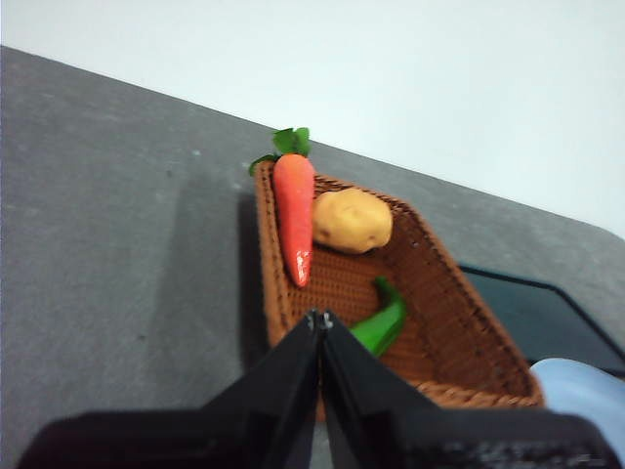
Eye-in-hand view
Prompt: Imagine arms parked at each side of the frame. Which arm, right or left, would need to stretch less to reach the wicker basket at column 454, row 352?
Response: right

Prompt: To slide the wicker basket at column 454, row 352 away from the centre of the photo, which side of it should you push on, left or right?
Response: left

Prompt: Suppose the pepper at column 378, row 331 were carried across to the other side of the gripper. Would the gripper then be to the right of it, as the camera sees it?
Response: yes

Prompt: If you scatter-plot the objects' pixel coordinates on matplotlib's default y-up axes without inverting them, which of the carrot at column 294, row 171 or the pepper at column 378, row 331 is plotted higher?
Response: the pepper

Prompt: If the gripper ignored the item closer to the image's top edge, which of the pepper at column 378, row 331 or the carrot would it pick?
Response: the pepper

